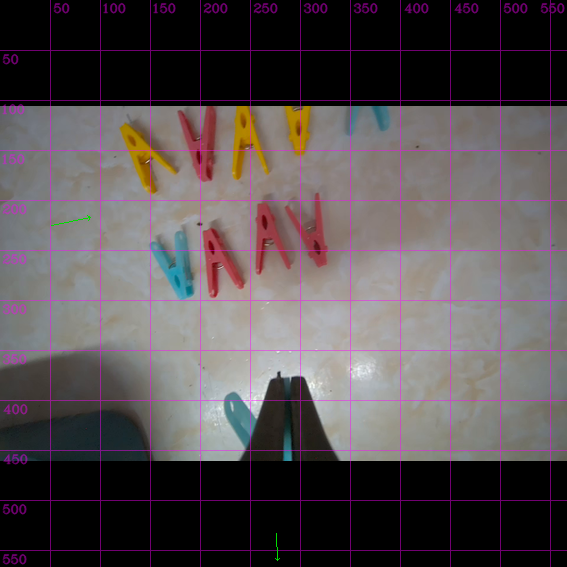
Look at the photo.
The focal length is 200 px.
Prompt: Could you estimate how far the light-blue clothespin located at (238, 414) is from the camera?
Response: ~19 centimetres

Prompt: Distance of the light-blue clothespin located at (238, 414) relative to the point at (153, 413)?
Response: ~9 centimetres

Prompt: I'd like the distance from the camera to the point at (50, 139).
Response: ~19 centimetres

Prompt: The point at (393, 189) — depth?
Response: ~17 centimetres

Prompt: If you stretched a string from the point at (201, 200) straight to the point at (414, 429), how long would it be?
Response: ~28 centimetres

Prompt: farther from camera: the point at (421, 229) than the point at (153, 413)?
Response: No

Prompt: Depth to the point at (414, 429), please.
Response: ~18 centimetres

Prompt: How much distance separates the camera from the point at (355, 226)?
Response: ~17 centimetres

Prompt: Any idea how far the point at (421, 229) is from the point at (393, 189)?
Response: ~4 centimetres

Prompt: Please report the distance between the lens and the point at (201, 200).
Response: ~18 centimetres

